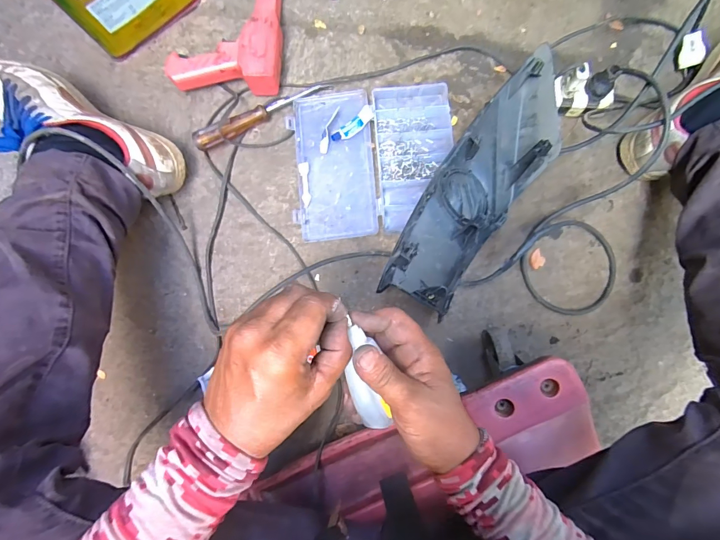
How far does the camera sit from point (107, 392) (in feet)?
1.644

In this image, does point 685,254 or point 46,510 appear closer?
point 46,510

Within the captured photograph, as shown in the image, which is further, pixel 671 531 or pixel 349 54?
pixel 349 54

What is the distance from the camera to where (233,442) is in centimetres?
23.7

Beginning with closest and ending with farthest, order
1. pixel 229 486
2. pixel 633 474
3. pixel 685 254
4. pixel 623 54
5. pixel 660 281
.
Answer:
pixel 229 486 < pixel 633 474 < pixel 685 254 < pixel 660 281 < pixel 623 54

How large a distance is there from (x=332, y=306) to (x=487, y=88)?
1.530ft

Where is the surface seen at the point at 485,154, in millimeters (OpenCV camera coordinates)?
(173, -158, 510)

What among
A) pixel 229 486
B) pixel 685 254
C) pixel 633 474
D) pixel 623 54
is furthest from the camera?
pixel 623 54

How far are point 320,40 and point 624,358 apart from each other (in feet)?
2.059

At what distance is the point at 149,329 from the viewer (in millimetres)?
513

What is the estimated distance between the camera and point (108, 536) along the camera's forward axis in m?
0.219

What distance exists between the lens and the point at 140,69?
1.845 ft

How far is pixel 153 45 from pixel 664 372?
0.870 meters

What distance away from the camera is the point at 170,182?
0.488 meters

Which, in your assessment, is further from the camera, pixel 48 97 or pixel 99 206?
pixel 48 97

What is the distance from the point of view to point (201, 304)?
0.514 metres

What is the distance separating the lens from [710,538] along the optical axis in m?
0.241

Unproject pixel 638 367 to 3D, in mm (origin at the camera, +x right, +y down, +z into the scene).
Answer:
(373, 130, 497)

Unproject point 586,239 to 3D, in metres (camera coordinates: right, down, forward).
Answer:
(0.317, -0.043, 0.520)

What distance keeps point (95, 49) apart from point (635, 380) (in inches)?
35.86

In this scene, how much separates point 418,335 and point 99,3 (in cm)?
57.7

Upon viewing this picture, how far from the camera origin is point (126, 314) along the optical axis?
0.511 meters

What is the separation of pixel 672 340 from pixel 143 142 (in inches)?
29.07
